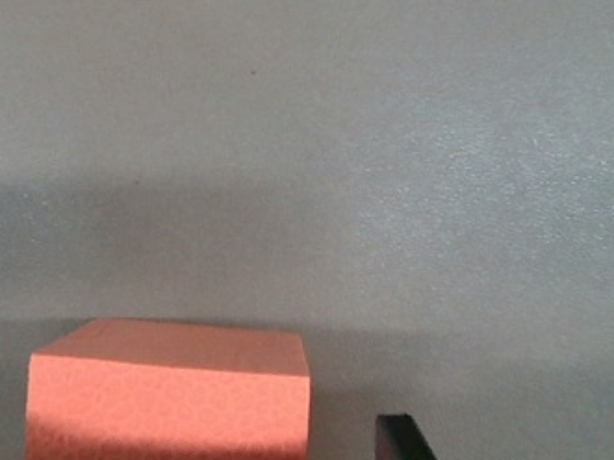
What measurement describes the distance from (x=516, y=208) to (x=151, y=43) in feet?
0.387

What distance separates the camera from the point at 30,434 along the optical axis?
14.8 centimetres

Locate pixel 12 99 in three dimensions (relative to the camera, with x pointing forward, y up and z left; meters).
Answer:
(0.207, 0.040, 0.090)

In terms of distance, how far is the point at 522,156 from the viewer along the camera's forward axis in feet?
0.710

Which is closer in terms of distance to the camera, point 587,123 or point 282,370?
point 282,370

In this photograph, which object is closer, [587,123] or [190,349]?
[190,349]

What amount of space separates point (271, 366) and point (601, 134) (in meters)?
0.122

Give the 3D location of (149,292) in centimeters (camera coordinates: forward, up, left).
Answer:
(21.1, -1.8, 4.7)

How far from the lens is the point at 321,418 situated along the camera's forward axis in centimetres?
21.5

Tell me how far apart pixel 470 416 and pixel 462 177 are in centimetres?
6.8

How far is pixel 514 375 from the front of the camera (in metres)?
0.218

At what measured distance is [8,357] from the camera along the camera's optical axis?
20.9 cm

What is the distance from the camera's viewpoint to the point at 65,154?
209 millimetres

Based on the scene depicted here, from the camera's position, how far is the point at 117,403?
14.8cm

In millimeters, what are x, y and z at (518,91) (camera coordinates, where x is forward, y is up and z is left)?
(216, 41, -61)

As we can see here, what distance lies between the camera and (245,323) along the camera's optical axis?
214mm

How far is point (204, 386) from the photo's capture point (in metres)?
0.150

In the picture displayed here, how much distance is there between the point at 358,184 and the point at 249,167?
0.106ft

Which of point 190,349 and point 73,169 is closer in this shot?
point 190,349

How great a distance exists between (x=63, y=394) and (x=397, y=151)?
0.383 ft

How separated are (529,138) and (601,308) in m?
0.053
